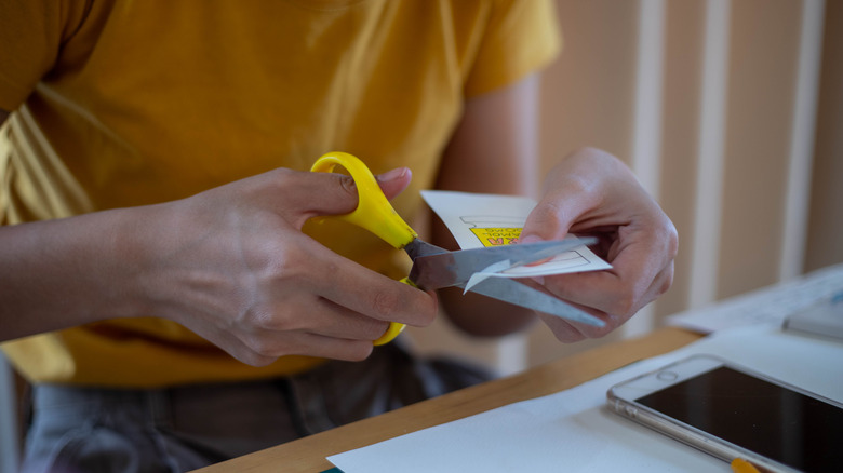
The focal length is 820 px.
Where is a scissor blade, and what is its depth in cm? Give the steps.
Pixel: (481, 259)
Edges: (410, 274), (593, 240)
Size in pixels = sqrt((593 - 410)**2 + (274 - 240)**2) = 186 px
True size ~ 8.8 cm
Depth = focal length * true size / size in pixels = 820 * 8.8 / 186 = 38.8 cm
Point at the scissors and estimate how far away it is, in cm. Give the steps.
Pixel: (446, 260)
Edges: (310, 170), (602, 325)
Size in pixels = sqrt((602 - 310)**2 + (325 - 170)**2) = 331 px
True size ~ 16.3 cm
Depth = focal length * true size / size in pixels = 820 * 16.3 / 331 = 40.4 cm
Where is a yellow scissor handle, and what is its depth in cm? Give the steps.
Pixel: (371, 213)
Edges: (345, 152), (405, 325)
Size in pixels = sqrt((405 - 345)**2 + (325 - 152)**2) = 183 px
True size ~ 9.5 cm
Depth = focal length * true size / size in pixels = 820 * 9.5 / 183 = 42.6 cm
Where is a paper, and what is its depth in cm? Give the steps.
Pixel: (502, 231)
Edges: (422, 192), (607, 268)
Size in pixels = sqrt((607 - 422)**2 + (268 - 192)**2) = 200 px
True size ~ 10.7 cm
Depth = focal length * true size / size in pixels = 820 * 10.7 / 200 = 43.9 cm
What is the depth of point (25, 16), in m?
0.448
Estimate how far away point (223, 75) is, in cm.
52.1
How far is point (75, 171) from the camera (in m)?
0.528
